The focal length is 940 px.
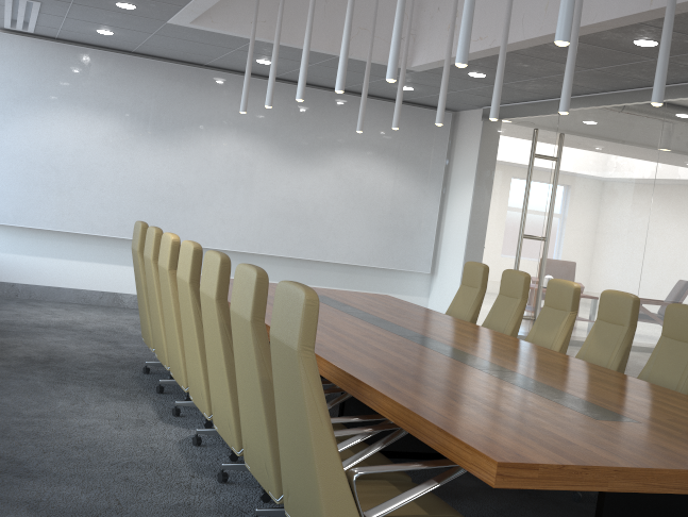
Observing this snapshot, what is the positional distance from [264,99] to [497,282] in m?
4.15

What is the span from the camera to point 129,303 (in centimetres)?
1315

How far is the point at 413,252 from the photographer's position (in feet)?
47.1

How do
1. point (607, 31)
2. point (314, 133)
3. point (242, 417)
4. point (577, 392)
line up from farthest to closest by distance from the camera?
1. point (314, 133)
2. point (607, 31)
3. point (577, 392)
4. point (242, 417)

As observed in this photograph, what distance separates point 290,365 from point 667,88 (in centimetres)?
726

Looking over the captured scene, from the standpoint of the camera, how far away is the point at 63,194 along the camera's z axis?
41.1 ft

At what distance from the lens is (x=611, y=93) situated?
10792mm

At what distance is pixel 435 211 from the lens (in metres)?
14.4

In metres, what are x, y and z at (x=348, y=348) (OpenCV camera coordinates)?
(0.03, 0.56, 5.91)

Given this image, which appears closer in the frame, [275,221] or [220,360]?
[220,360]

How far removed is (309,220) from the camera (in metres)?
13.7

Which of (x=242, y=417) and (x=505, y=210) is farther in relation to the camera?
(x=505, y=210)

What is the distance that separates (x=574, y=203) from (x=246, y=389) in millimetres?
7291

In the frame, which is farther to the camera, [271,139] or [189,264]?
[271,139]

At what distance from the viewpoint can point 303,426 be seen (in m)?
3.96

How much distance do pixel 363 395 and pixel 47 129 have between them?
29.2 feet

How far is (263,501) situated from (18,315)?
6658 millimetres

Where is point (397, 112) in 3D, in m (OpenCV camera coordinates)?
(0.53, -1.46, 9.41)

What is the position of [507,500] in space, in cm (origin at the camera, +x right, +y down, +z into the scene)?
(108, 159, 625)

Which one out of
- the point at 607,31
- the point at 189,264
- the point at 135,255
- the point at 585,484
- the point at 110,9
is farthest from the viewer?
the point at 110,9

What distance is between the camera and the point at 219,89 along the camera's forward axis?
13.1 metres

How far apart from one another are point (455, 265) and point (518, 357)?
7502mm

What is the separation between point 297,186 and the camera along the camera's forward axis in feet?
44.7
